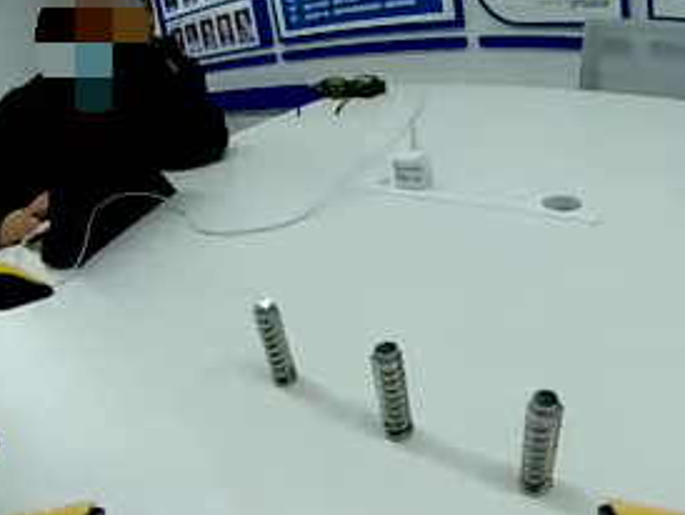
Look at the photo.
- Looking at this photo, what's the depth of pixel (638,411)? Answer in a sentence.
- Seen from the camera, pixel (638,411) lies at a depth of 247 mm.
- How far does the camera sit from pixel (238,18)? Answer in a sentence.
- From the lens, pixel (238,18) is about 3041 mm away.
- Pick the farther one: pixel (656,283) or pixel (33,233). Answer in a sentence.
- As for pixel (656,283) and pixel (33,233), the farther away is pixel (33,233).
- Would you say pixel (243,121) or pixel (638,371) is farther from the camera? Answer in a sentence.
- Of the two, pixel (243,121) and pixel (638,371), the farther is pixel (243,121).
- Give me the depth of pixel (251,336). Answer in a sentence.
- In camera coordinates, pixel (251,336) has a depth of 381 mm.
